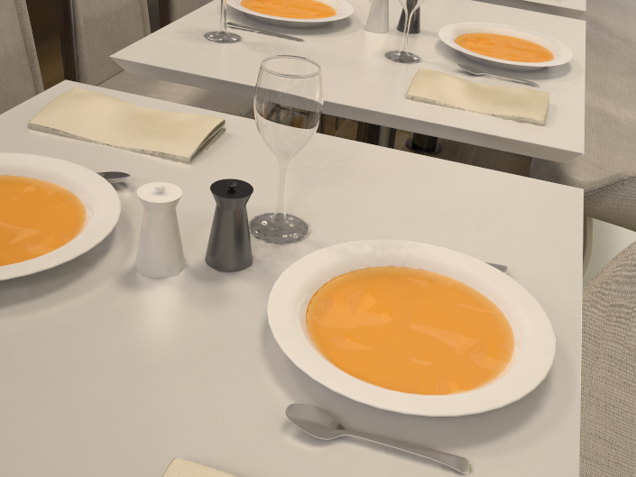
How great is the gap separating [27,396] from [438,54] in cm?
133

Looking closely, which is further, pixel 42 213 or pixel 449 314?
pixel 42 213

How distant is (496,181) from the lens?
1.28 m

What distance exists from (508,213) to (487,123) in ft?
1.16

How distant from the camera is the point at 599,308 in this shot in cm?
135

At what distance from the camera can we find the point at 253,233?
1067 mm

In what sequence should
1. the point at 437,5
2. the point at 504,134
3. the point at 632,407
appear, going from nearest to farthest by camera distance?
the point at 632,407 → the point at 504,134 → the point at 437,5

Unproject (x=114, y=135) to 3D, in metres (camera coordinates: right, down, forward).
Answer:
(-0.32, -0.16, 1.27)

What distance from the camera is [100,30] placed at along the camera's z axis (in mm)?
2240

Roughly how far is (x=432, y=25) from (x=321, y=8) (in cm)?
29

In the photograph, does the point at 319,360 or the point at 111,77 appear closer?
the point at 319,360

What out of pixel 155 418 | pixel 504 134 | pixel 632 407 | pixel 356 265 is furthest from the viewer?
pixel 504 134

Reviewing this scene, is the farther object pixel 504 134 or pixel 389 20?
pixel 389 20

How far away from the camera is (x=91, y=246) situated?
95cm

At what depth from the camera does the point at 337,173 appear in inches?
49.2

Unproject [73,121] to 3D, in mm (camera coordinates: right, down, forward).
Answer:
(-386, -186, 1290)

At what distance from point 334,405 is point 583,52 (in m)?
1.48

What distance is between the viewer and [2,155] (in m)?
1.13

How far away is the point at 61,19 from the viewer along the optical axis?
2.13 metres

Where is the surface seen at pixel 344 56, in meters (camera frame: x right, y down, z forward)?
(0.06, -0.40, 1.75)

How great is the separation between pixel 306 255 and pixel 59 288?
28cm

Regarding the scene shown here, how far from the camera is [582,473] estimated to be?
1.10 meters

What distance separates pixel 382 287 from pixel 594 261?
1.78m
